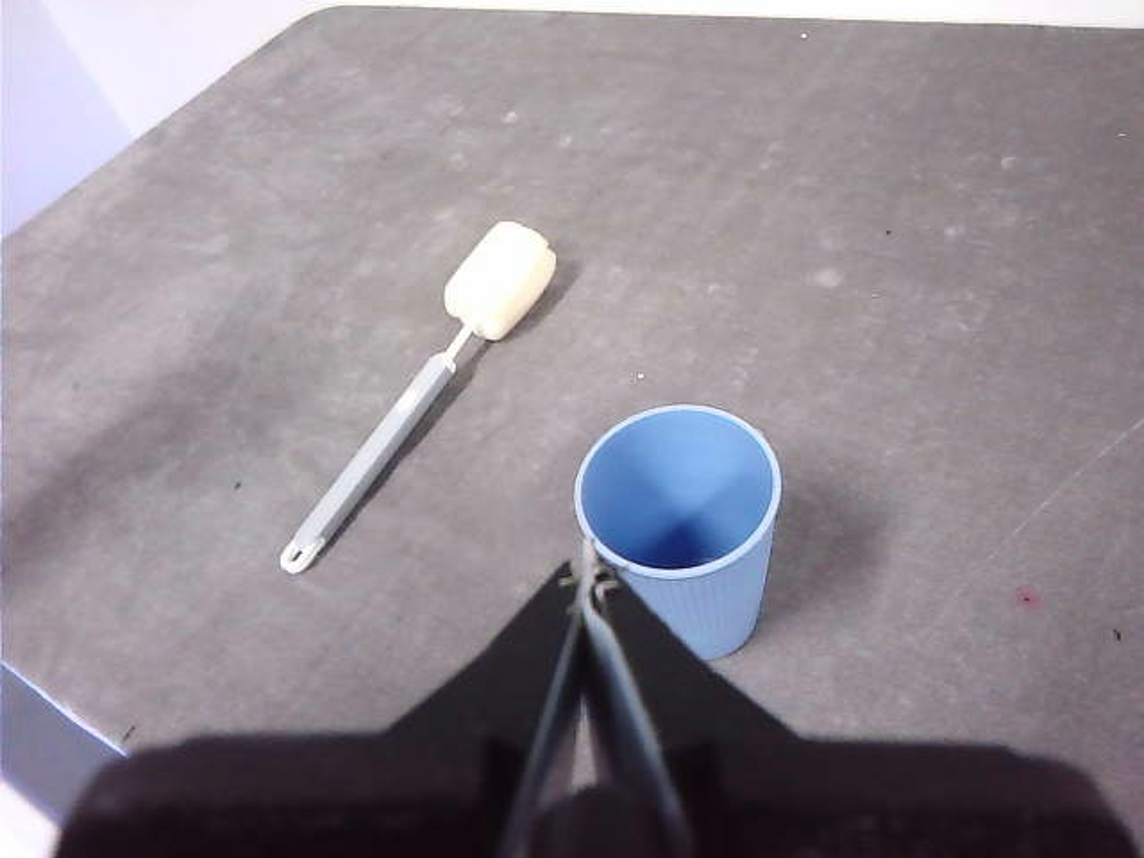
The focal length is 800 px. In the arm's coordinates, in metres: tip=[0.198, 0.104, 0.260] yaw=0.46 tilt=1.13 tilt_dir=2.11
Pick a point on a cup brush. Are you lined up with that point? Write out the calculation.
Cup brush: pixel (415, 403)
Spot straight below the gripper: below the image
Gap right in the image ≈ -0.146 m
Gap up in the image ≈ 0.292 m
Image right, in the arm's axes = (cos(yaw), sin(yaw)) = (cos(0.46), sin(0.46)) = (0.896, 0.444)
Image up, in the arm's axes = (-sin(yaw), cos(yaw)) = (-0.444, 0.896)
Move = gap right · image right + gap up · image up = -0.146 · (0.896, 0.444) + 0.292 · (-0.444, 0.896) = (-0.260, 0.197) m
Target = tip + move = (0.198, 0.104) + (-0.260, 0.197) = (-0.062, 0.301) m
Length of the move = √((-0.260)² + 0.197²) = 0.326 m
Lined up (within 0.02 m)? 0.326 ≥ 0.02, so no
